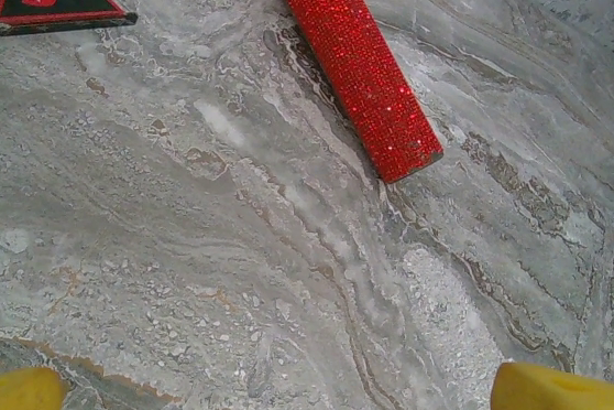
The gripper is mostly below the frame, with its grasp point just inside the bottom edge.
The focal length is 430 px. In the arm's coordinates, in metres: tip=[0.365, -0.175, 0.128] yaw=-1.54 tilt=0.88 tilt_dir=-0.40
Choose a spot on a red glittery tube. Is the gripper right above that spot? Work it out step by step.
Red glittery tube: at (355, 62)
Spot straight below the gripper: (157, 382)
Error right in the picture: about 0.088 m
Error up in the picture: about 0.171 m
Picture right, in the arm's axes = (cos(yaw), sin(yaw)) = (cos(-1.54), sin(-1.54)) = (0.031, -1.000)
Picture up, in the arm's axes = (-sin(yaw), cos(yaw)) = (1.000, 0.031)
Move = error right * picture right + error up * picture up = 0.088 * (0.031, -1.000) + 0.171 * (1.000, 0.031) = (0.174, -0.083) m
New position = tip + move = (0.365, -0.175) + (0.174, -0.083) = (0.539, -0.258) m
Length of the move = sqrt(0.174^2 + (-0.083)^2) = 0.193 m
Lined up (within 0.02 m)? 0.193 >= 0.02, so no
